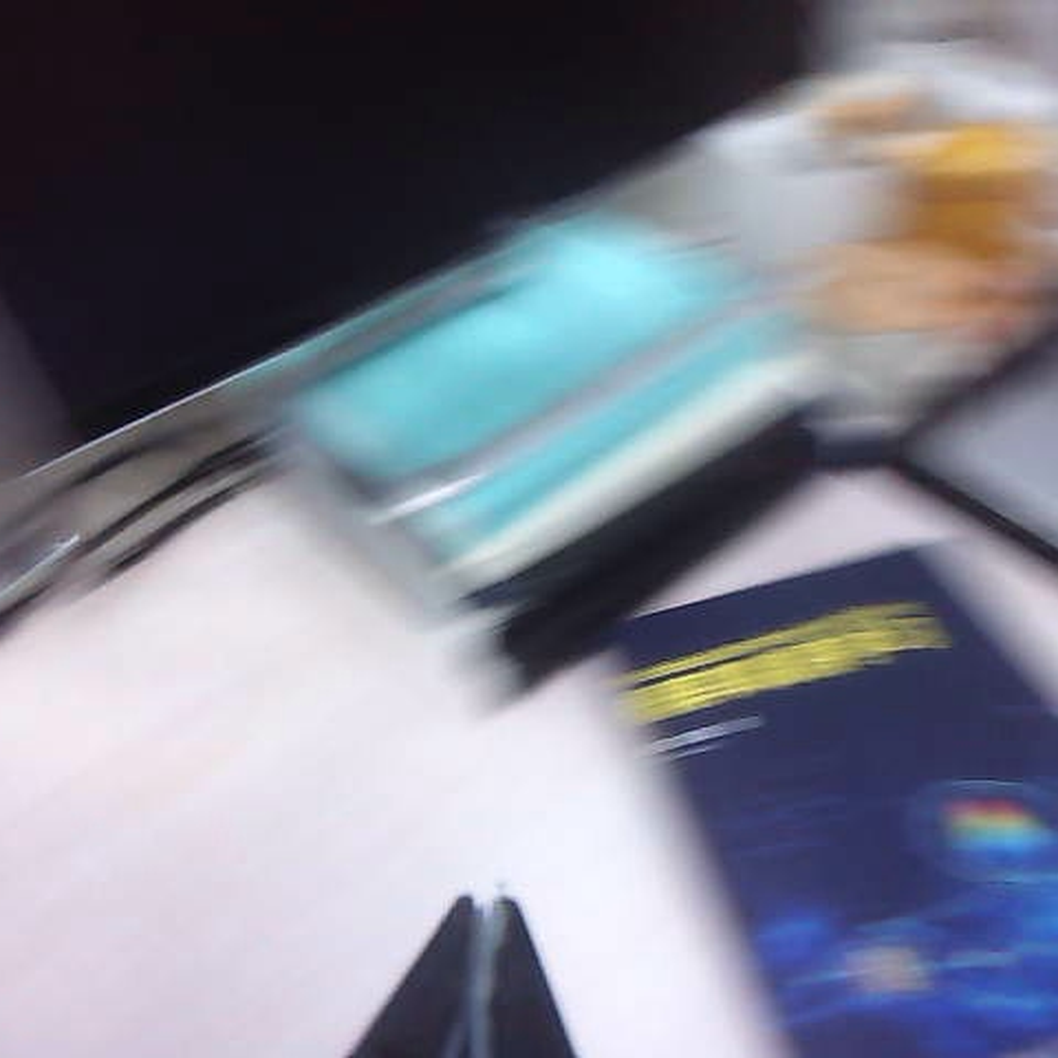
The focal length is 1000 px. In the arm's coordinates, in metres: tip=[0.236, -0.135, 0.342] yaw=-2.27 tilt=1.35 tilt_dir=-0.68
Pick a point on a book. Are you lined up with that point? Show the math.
Book: pixel (962, 840)
Where the gripper would land if lowered vertically: below the image
Offset right in the image ≈ 0.147 m
Offset up in the image ≈ 0.190 m
Image right, in the arm's axes = (cos(yaw), sin(yaw)) = (cos(-2.27), sin(-2.27)) = (-0.644, -0.765)
Image up, in the arm's axes = (-sin(yaw), cos(yaw)) = (0.765, -0.644)
Move = offset right * image right + offset up * image up = 0.147 * (-0.644, -0.765) + 0.190 * (0.765, -0.644) = (0.051, -0.235) m
Goal = tip + move = (0.236, -0.135) + (0.051, -0.235) = (0.287, -0.370) m
Distance to move = sqrt(0.051^2 + (-0.235)^2) = 0.240 m
Lined up (within 0.02 m)? 0.240 >= 0.02, so no
